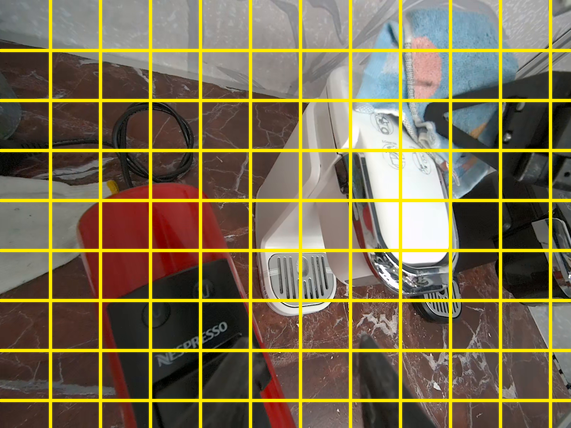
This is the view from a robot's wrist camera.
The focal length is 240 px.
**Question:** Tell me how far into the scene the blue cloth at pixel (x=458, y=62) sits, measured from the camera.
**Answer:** 18.0 cm

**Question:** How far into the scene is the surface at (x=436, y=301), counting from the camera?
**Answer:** 42.1 cm

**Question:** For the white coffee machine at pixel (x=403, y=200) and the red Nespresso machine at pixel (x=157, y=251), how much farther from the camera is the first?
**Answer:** 3.6 cm

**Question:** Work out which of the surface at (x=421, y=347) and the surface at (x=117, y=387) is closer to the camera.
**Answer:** the surface at (x=117, y=387)

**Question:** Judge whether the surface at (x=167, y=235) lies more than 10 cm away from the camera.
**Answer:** yep

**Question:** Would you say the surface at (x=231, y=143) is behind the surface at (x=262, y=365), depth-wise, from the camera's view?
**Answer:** yep

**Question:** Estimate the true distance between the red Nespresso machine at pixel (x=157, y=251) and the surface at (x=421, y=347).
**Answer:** 45.1 cm

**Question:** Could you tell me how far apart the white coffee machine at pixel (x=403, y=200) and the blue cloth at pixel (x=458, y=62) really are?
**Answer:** 11.5 cm

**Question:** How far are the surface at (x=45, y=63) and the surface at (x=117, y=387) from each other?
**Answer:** 44.5 cm

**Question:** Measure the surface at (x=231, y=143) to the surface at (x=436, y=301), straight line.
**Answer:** 45.7 cm

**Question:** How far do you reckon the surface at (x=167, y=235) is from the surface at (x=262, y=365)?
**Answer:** 8.5 cm

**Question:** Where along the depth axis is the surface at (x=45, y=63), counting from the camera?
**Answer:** 36.5 cm

